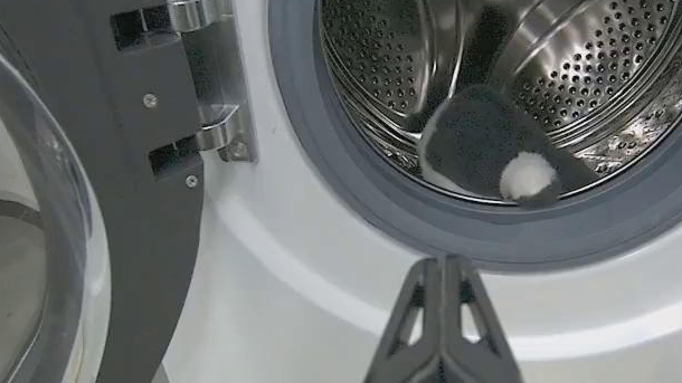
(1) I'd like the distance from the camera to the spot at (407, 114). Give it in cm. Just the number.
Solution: 51
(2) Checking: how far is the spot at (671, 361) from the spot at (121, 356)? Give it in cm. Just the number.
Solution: 41
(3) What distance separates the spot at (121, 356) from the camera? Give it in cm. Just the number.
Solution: 36
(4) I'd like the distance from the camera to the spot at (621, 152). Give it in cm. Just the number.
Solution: 44
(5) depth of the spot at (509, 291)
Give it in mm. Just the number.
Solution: 431
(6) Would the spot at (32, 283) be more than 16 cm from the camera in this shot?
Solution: Yes
